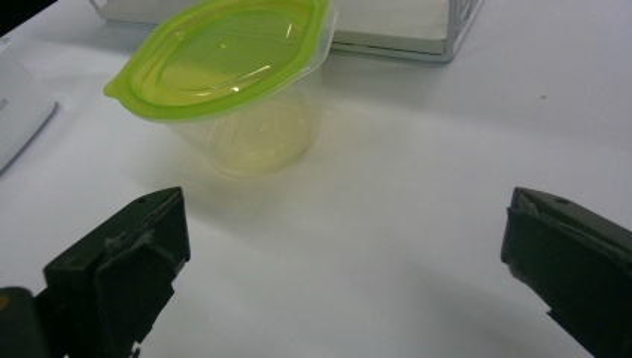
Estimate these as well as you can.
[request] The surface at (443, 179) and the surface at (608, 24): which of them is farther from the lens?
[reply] surface at (608, 24)
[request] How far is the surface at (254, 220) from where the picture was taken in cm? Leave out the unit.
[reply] 16.9
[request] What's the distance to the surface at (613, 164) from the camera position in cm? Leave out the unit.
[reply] 13.9
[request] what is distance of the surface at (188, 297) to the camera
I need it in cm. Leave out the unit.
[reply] 15.3
